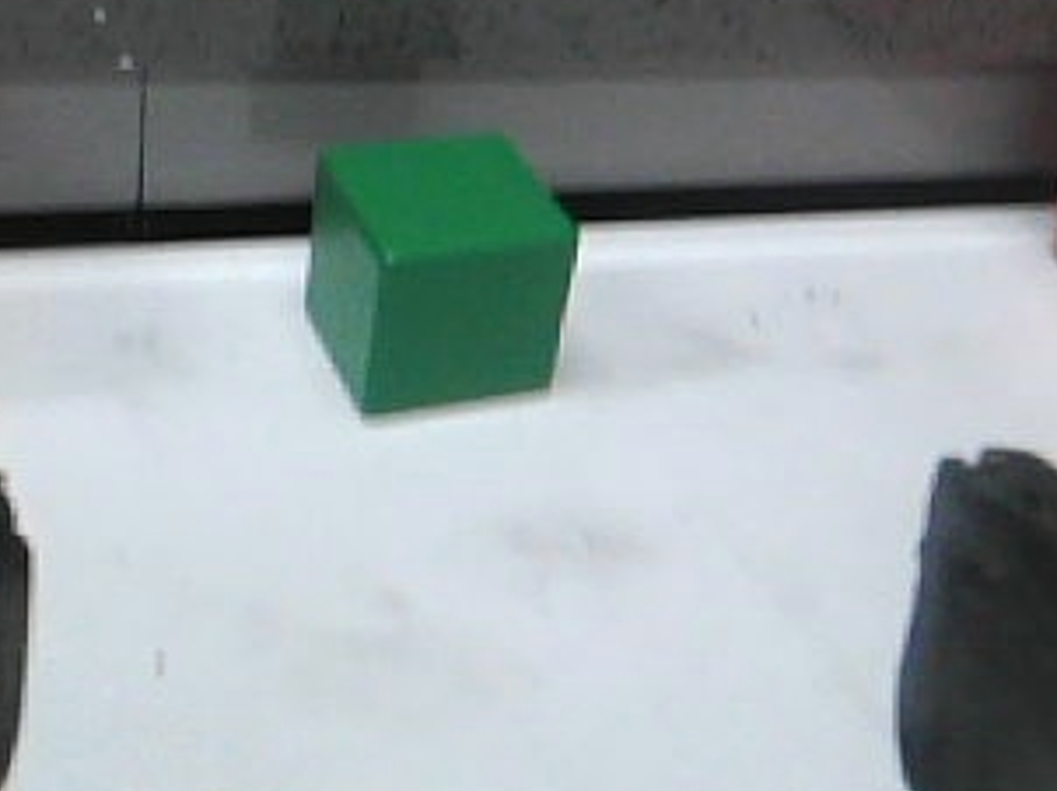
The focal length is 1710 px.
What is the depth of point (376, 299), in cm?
38.2
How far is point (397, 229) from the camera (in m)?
0.385
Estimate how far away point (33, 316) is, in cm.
41.9
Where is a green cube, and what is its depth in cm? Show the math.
Pixel: (439, 236)
Endpoints: (431, 142), (451, 400)
Apparent span = sqrt((451 - 431)^2 + (400 - 142)^2) = 259 px
Physical span: about 6.2 cm
Depth = focal length * physical span / apparent span = 1710 * 6.2 / 259 = 40.9 cm
